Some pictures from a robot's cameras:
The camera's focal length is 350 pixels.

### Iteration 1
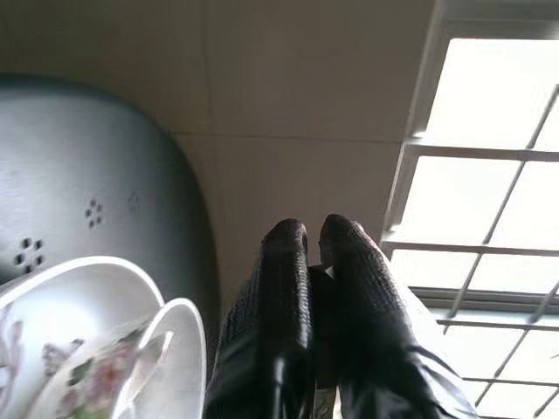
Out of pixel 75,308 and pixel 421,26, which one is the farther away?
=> pixel 421,26
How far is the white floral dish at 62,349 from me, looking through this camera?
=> ~8.9 inches
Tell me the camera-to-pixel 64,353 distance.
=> ~9.0 inches

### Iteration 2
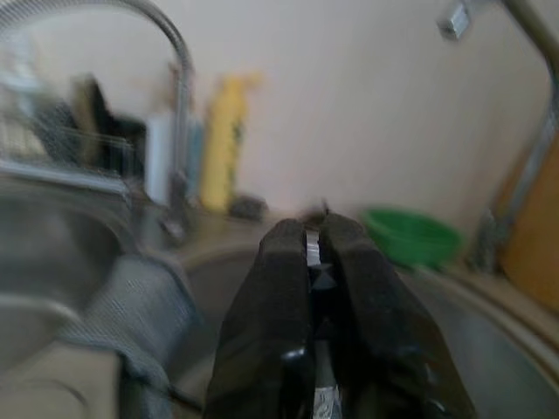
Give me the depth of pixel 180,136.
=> ~17.2 inches
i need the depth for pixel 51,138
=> ~19.2 inches

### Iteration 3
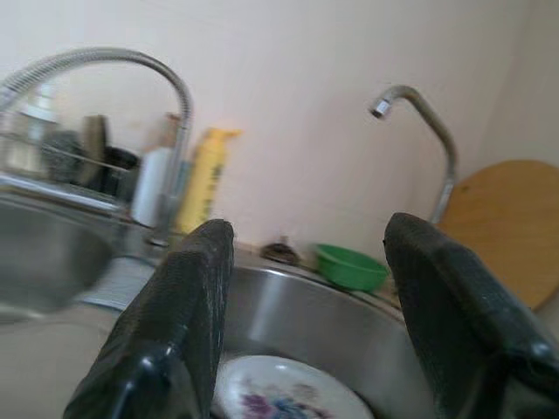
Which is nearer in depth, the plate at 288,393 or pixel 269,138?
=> the plate at 288,393
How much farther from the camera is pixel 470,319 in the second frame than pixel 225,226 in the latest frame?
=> 11.9 inches
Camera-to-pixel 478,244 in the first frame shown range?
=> ~34.6 inches
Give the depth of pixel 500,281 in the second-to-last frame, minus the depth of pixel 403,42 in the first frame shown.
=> 2.6 inches
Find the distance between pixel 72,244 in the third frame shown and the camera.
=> ~20.3 inches
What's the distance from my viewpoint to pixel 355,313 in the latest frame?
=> ~21.7 inches
